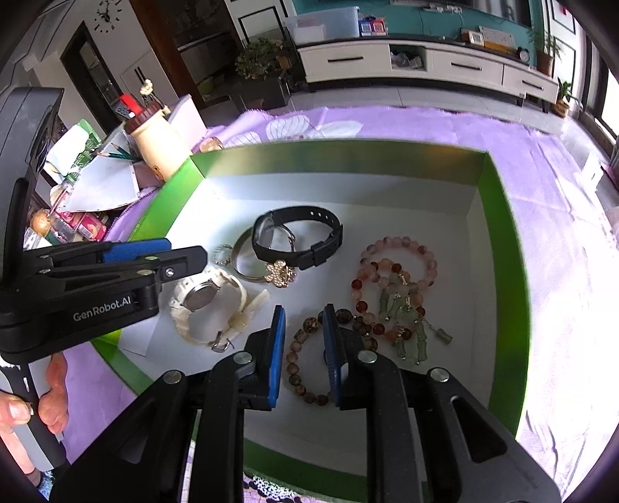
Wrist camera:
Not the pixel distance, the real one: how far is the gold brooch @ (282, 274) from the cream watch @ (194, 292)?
7.1 centimetres
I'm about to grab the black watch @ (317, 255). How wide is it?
7.0 centimetres
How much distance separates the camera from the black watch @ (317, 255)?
17.6 centimetres
